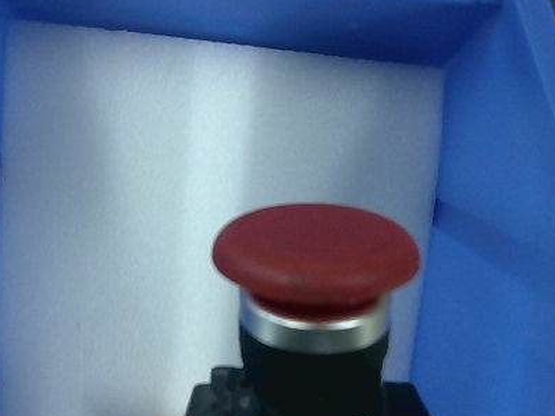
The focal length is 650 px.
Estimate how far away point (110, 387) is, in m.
0.267
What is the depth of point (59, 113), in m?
0.252
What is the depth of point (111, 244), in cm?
26.0
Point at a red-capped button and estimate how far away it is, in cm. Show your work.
Position in the image: (322, 262)
Edge pixels: (213, 256), (417, 266)
Apparent size = √((417 - 213)² + (266 - 256)²) = 204 px
Real size ≈ 4.3 cm
Depth = focal length × real size / apparent size = 650 × 4.3 / 204 = 13.7 cm
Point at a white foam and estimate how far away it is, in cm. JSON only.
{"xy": [142, 139], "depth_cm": 25.6}
